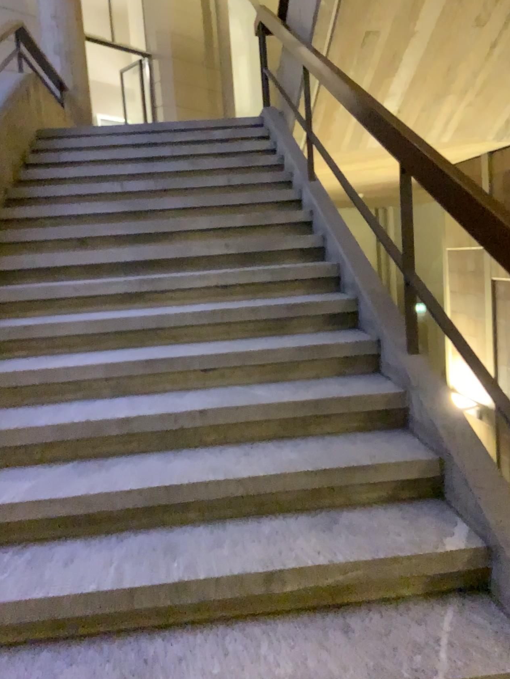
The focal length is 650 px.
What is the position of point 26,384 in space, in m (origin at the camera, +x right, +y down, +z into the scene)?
(-0.93, 0.18, 2.66)

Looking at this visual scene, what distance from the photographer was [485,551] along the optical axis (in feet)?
6.18

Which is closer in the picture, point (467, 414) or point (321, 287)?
point (467, 414)

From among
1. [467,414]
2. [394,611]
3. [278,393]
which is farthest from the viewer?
[278,393]

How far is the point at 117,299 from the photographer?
10.6 feet

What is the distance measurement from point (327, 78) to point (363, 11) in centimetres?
168

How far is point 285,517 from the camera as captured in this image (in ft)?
6.88

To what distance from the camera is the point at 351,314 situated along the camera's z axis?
315 cm

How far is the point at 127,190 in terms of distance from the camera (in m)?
4.36

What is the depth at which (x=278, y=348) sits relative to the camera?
9.13 feet

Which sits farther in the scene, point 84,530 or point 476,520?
point 84,530

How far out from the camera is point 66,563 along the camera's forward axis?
189cm

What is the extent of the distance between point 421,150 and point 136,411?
4.57 feet

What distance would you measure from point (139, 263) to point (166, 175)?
4.49 feet

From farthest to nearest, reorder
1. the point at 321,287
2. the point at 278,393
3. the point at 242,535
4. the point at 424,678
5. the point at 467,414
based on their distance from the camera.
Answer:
the point at 321,287
the point at 278,393
the point at 467,414
the point at 242,535
the point at 424,678

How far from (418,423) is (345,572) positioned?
753mm

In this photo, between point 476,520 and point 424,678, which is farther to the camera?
point 476,520

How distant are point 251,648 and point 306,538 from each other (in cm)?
37

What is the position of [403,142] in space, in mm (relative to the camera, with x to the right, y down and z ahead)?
(540, -721, 2366)

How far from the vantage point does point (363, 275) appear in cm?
308

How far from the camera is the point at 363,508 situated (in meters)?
2.13

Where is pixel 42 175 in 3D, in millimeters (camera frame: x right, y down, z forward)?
(-1519, -1174, 4597)

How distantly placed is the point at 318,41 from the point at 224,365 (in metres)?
2.97
